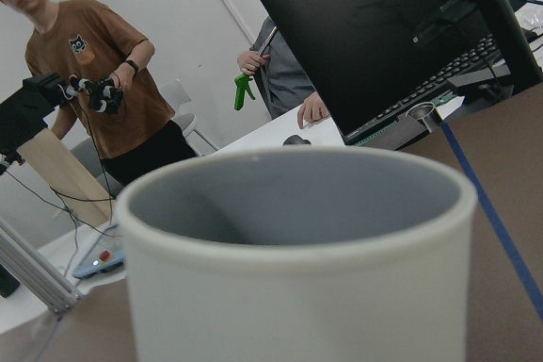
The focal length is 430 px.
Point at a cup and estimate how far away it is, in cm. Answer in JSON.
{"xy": [289, 254], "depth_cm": 7.7}
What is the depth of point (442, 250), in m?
0.088
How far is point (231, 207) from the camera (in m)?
0.145
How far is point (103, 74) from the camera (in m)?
1.860
